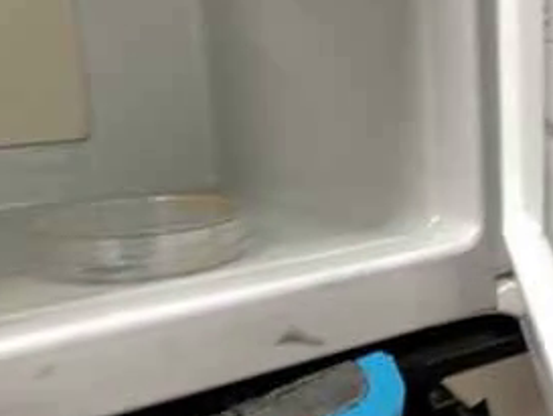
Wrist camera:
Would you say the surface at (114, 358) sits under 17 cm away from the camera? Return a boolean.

False

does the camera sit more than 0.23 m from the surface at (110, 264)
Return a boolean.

True

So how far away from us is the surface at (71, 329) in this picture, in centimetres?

I'd say 31.2 cm.

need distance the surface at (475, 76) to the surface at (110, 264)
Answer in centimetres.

~17.0 cm

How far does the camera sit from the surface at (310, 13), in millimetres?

Depth: 491 mm.

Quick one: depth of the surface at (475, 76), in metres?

I'd estimate 0.384 m.

